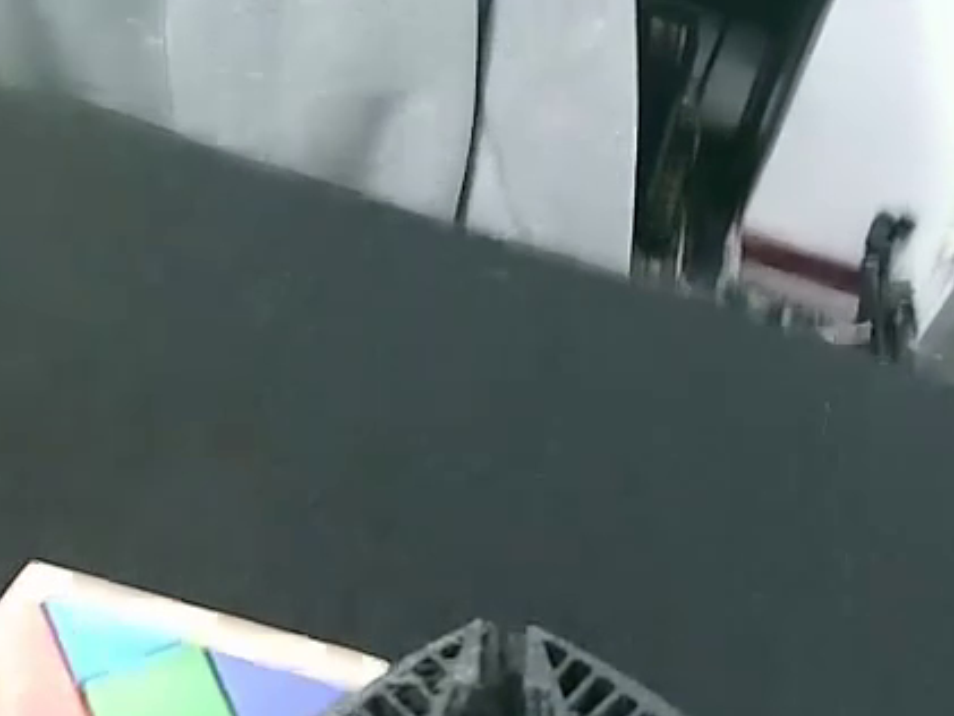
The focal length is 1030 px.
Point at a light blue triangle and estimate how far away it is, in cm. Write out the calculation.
Position in the image: (98, 642)
Endpoints: (94, 676), (114, 618)
Size in the image = √((114 - 94)² + (676 - 618)²) = 61 px
Actual size ≈ 1.9 cm
Depth = focal length · actual size / size in the image = 1030 · 1.9 / 61 = 32.1 cm
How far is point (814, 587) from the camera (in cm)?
38.6
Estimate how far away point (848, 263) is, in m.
1.940
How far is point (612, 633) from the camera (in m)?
0.355
